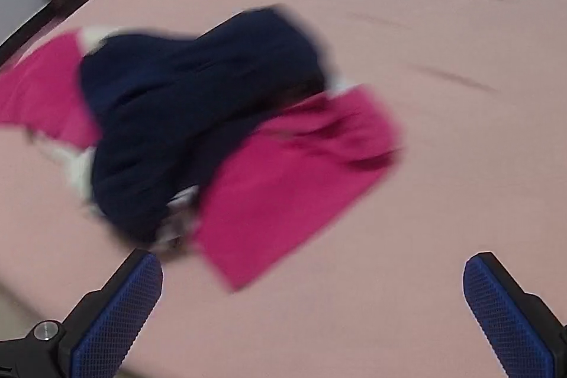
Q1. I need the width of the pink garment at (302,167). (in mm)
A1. About 107 millimeters

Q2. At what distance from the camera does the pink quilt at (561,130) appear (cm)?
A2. About 39.2 centimeters

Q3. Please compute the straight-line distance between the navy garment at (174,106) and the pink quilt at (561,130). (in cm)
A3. About 45.4 centimeters

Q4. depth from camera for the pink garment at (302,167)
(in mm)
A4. About 328 millimeters

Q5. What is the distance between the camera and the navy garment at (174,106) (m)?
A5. About 0.299 meters

